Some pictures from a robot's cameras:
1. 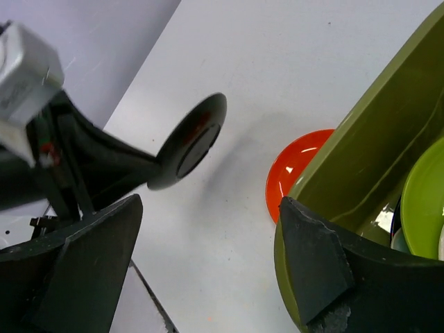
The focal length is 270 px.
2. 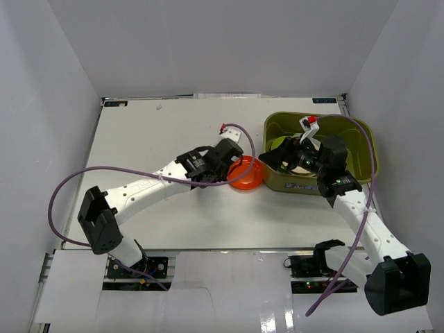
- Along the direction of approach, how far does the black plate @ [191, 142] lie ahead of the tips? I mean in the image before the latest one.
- Around 132 mm to go.
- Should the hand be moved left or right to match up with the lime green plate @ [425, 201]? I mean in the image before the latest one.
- Looks like right.
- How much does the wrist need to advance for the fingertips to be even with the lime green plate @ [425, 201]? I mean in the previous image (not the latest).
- Approx. 29 mm.
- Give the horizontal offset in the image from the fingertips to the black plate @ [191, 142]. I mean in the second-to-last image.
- Approximately 29 mm left.
